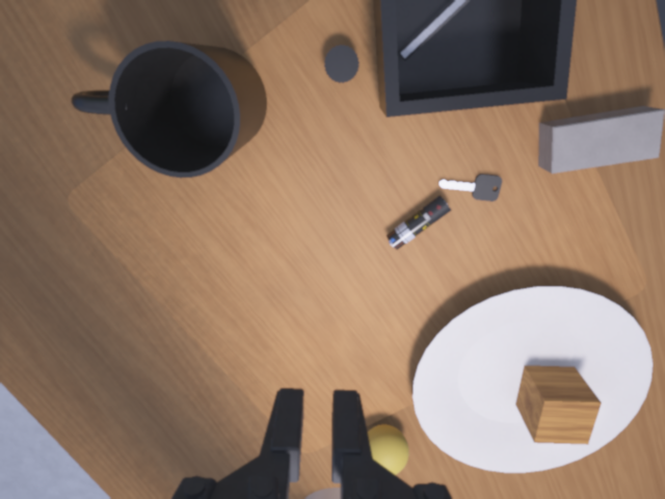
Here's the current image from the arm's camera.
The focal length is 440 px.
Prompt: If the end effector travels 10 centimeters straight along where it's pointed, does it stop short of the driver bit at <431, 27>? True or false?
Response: True

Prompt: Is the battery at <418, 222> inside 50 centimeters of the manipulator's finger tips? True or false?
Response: True

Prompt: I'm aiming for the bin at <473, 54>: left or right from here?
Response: Right

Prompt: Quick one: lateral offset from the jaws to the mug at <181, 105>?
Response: Left: 3.9 inches

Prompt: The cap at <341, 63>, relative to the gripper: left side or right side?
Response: Right

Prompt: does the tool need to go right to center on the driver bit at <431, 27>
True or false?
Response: True

